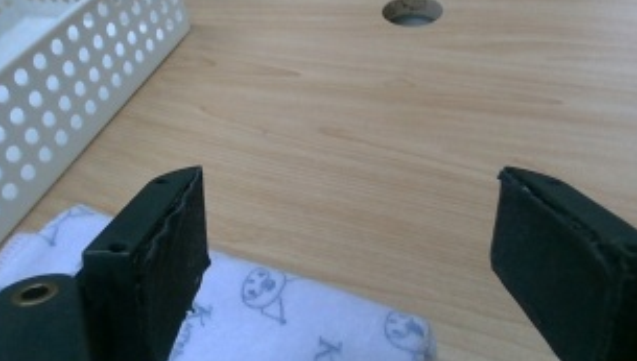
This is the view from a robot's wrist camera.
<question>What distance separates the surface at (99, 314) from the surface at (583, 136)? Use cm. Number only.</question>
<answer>27.3</answer>
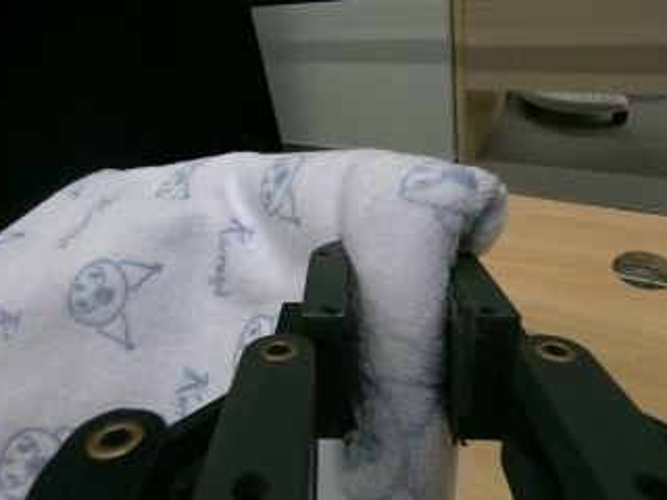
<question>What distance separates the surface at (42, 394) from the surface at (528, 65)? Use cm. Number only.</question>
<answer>142.6</answer>
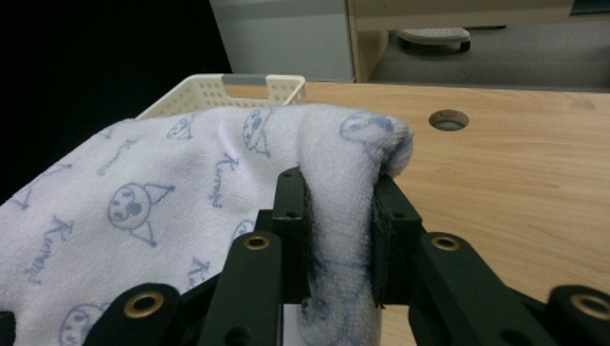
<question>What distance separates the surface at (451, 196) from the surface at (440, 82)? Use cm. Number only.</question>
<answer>139.1</answer>
